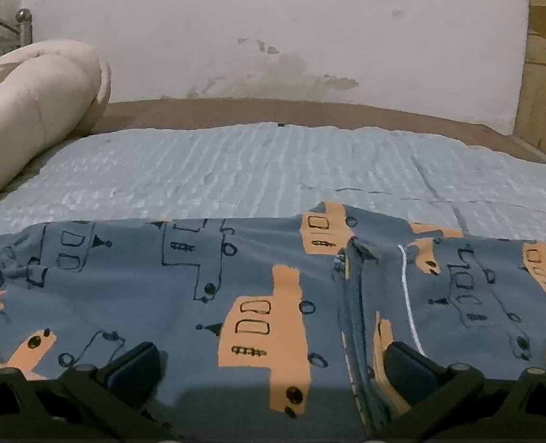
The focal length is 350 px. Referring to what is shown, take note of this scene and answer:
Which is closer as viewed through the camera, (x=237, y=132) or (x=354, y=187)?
(x=354, y=187)

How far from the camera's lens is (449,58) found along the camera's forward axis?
3.955ft

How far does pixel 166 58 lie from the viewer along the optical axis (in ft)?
4.372

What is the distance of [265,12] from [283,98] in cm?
37.5

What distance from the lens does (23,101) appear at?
1.367 ft

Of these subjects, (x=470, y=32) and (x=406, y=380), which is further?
(x=470, y=32)

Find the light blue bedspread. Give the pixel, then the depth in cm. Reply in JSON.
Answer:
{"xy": [251, 164], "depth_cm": 43.6}

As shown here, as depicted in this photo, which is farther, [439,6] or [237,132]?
[439,6]

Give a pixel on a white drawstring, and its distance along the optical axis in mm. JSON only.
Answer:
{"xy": [407, 301], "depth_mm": 184}

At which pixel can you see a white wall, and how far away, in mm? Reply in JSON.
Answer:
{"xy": [269, 22], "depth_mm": 1238}

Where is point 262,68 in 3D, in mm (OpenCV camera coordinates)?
(-41, -624, 1329)

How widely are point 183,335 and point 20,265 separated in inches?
5.00

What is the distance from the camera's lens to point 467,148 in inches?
21.04

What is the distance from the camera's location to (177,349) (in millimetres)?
152

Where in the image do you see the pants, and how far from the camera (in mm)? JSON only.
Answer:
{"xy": [251, 296], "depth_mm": 195}

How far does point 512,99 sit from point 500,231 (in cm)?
136.6

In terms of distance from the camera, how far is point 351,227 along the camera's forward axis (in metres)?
0.269

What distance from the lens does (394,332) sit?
0.166 m

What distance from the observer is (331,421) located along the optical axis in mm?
121

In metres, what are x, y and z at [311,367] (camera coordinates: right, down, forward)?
(0.017, 0.065, 0.147)
